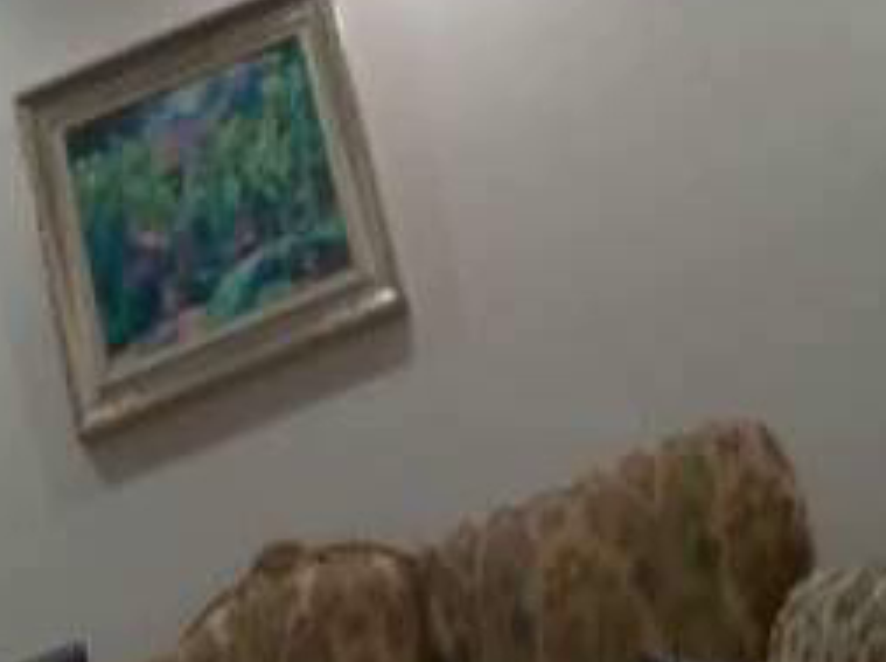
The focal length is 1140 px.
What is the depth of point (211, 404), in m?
2.708
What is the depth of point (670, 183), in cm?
273.0
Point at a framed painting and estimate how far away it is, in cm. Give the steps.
Pixel: (215, 243)
Edges: (43, 245), (369, 164)
Size in the image = sqrt((369 - 43)^2 + (245 - 164)^2) = 336 px
Physical size: about 80.9 cm
Depth = focal length * physical size / size in the image = 1140 * 80.9 / 336 = 274.5 cm
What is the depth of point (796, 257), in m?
2.681
